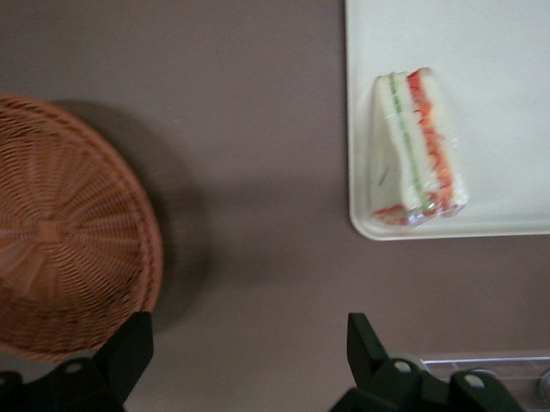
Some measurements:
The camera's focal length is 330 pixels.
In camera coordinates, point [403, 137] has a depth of 0.269 metres.
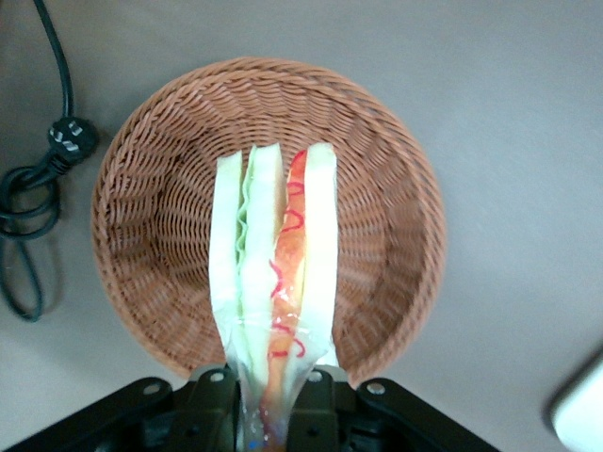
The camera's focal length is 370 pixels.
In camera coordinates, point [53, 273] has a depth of 0.379 metres.
